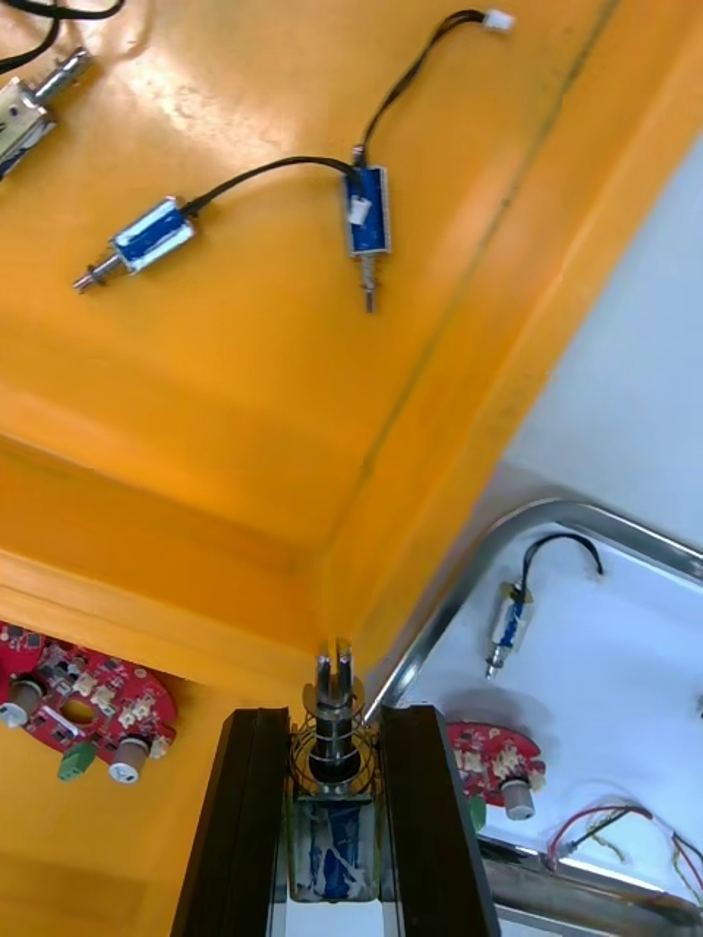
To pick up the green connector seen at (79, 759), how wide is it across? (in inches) The width across the green connector seen at (79, 759) works out to 0.6 in.
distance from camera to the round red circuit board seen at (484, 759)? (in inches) From the look of it, the round red circuit board seen at (484, 759) is 12.5 in from the camera.
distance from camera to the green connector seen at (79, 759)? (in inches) From the viewpoint of this photo, the green connector seen at (79, 759) is 11.7 in away.
